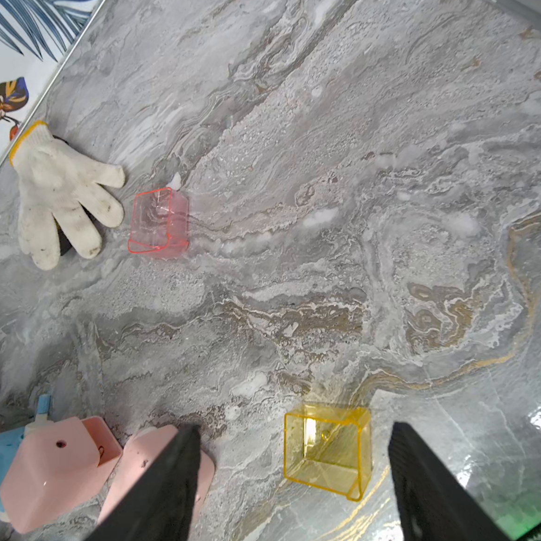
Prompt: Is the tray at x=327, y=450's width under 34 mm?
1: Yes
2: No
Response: 2

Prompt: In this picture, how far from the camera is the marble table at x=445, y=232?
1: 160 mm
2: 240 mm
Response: 2

